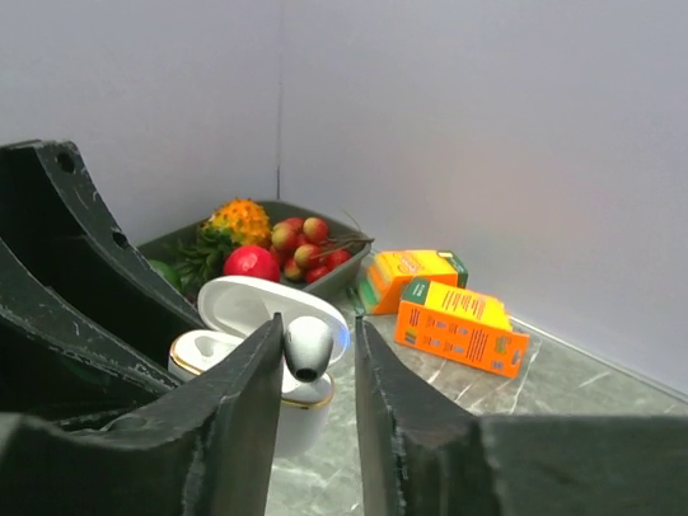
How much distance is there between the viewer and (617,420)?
0.112ft

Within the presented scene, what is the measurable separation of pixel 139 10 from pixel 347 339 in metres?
0.685

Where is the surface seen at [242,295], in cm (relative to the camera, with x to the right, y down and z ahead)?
(-3.4, 1.3, 16.8)

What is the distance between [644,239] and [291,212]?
536mm

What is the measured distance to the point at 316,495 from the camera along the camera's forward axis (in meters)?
0.464

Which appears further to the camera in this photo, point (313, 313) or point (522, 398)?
point (522, 398)

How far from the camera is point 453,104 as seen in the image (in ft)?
2.401

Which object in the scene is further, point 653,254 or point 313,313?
point 653,254

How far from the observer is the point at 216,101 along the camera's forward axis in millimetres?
827

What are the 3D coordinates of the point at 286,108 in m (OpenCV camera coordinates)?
(-0.107, -0.277, 0.934)

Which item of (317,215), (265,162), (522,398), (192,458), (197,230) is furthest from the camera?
(265,162)

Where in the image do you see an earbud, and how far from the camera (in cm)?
(309,347), 13.1 cm

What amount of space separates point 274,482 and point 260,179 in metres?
0.627

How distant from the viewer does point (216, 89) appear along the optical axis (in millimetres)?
818

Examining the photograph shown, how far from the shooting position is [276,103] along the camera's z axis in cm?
93.3

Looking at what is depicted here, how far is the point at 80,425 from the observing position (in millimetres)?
140

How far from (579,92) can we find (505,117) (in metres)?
0.098

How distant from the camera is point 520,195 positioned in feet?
2.344
